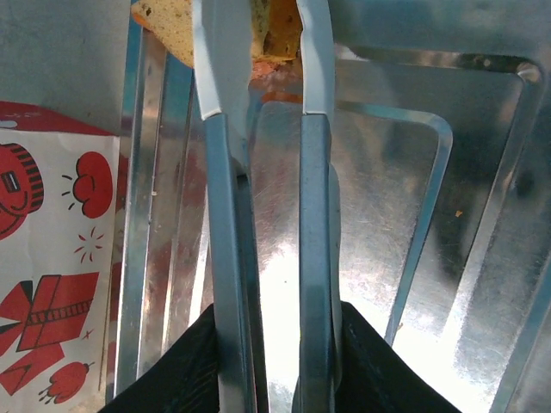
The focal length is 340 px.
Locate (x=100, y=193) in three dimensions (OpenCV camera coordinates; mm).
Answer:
(-112, -7, 213)

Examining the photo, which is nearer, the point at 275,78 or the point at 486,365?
the point at 486,365

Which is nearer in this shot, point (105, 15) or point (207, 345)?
point (207, 345)

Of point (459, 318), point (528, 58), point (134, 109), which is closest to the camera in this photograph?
point (528, 58)

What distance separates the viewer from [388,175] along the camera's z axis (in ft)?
0.46

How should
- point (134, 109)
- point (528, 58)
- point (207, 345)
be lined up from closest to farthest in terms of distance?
point (207, 345) < point (528, 58) < point (134, 109)

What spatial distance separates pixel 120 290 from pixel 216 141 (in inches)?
7.59

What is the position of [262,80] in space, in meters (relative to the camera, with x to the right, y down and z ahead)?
(-0.006, -0.060, 0.162)

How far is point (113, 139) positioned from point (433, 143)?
184 millimetres

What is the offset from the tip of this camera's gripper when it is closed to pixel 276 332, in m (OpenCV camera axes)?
(-0.001, 0.035, 0.082)

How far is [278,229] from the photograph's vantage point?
17.0 cm

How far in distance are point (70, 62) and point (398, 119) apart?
23.1 centimetres

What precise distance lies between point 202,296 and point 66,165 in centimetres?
10.9

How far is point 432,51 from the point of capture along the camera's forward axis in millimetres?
126

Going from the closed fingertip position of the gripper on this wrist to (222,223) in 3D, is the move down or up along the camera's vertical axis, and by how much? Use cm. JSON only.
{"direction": "up", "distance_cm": 2.8}

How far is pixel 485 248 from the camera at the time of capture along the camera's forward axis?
0.411 ft

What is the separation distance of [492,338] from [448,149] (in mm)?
75

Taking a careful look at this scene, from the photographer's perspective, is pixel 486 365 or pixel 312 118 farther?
pixel 486 365

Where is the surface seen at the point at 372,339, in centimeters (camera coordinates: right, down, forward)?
(2.1, 2.9, 7.3)

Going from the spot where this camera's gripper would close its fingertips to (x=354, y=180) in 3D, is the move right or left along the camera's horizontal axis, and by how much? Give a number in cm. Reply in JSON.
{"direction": "right", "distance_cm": 3.3}

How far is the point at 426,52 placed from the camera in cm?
12.7

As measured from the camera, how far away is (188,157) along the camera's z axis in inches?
7.58

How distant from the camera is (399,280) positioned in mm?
143

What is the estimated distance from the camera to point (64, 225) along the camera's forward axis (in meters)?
0.20

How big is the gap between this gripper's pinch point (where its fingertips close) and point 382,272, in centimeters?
6.8

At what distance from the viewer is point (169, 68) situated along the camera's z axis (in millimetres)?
191

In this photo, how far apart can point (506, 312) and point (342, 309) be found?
0.08 metres
